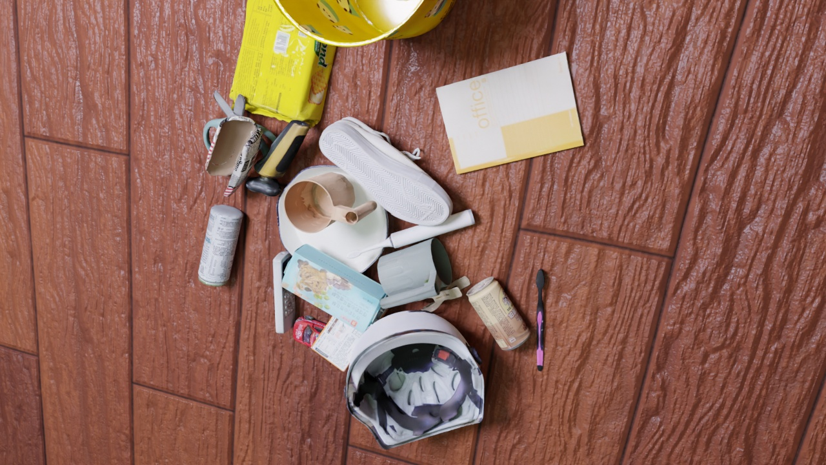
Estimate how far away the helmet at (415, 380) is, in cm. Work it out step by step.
Edges: (345, 381), (484, 382)
Actual span across the line of sight ≈ 23.5 cm
Apparent span = √((484 − 345)² + (382 − 381)²) = 139 px
Focal length ≈ 590 px
Depth = focal length × actual span ÷ apparent span = 590 × 23.5 ÷ 139 = 99.7 cm
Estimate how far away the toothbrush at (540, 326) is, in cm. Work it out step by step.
Edges: (540, 269), (538, 371)
Actual span across the line of sight ≈ 17.3 cm
Apparent span = √((540 − 538)² + (371 − 269)²) = 102 px
Depth = focal length × actual span ÷ apparent span = 590 × 17.3 ÷ 102 = 100.1 cm
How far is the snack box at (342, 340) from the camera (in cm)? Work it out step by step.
Edges: (366, 327), (338, 369)
Actual span across the line of sight ≈ 9.0 cm
Apparent span = √((366 − 338)² + (369 − 327)²) = 50 px
Depth = focal length × actual span ÷ apparent span = 590 × 9.0 ÷ 50 = 106.2 cm
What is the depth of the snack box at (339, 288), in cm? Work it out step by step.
Edges: (288, 262), (381, 314)
Actual span across the line of sight ≈ 18.3 cm
Apparent span = √((381 − 288)² + (314 − 262)²) = 107 px
Depth = focal length × actual span ÷ apparent span = 590 × 18.3 ÷ 107 = 100.9 cm
